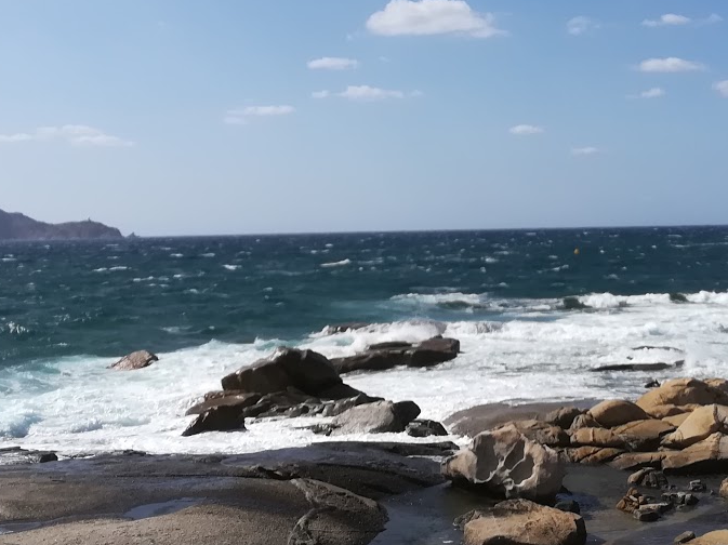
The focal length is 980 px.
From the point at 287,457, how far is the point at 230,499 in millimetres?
3226

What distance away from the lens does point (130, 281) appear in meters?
67.3

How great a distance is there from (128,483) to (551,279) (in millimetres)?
52869

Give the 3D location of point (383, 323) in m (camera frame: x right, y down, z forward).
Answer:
(0.86, 2.01, 40.09)

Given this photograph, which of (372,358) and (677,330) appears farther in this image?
(677,330)

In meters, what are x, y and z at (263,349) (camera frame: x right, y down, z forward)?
(-3.42, 2.61, 34.66)

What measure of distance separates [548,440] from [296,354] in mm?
8287

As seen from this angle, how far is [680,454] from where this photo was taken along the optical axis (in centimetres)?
1761

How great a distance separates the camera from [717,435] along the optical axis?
18.0 meters

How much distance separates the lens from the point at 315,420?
2262cm

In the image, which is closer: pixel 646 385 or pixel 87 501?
pixel 87 501

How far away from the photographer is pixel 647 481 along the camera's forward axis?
1669 cm

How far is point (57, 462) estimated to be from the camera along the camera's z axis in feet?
61.5

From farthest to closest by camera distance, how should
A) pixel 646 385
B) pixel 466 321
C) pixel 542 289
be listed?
pixel 542 289, pixel 466 321, pixel 646 385

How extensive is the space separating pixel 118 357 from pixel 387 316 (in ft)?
48.2

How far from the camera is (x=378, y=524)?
14786mm

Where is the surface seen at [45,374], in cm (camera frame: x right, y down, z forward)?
(-950, 298, 3053)

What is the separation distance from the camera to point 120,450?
19.8 m

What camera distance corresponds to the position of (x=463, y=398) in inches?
988

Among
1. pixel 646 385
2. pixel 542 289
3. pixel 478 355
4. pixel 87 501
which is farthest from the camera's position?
pixel 542 289

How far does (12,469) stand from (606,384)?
49.5ft

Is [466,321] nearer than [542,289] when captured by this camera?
Yes

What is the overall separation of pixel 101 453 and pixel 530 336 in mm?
20247
